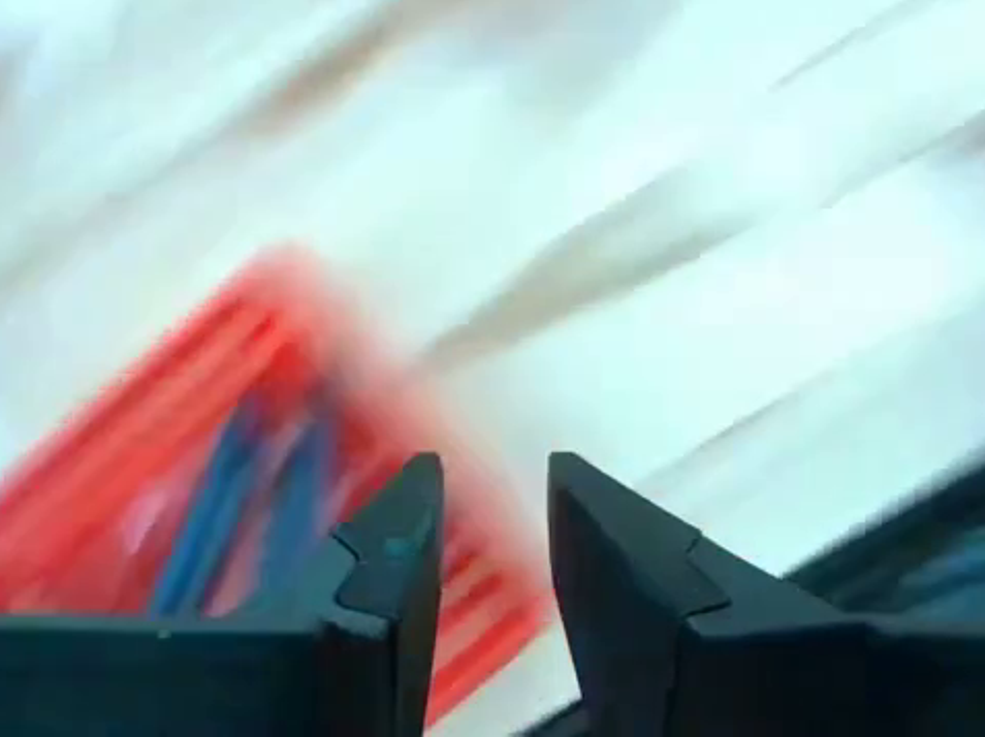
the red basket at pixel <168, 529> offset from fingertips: left 0.095 m, down 0.062 m and forward 0.081 m
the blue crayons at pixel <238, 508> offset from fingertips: left 0.073 m, down 0.055 m and forward 0.083 m
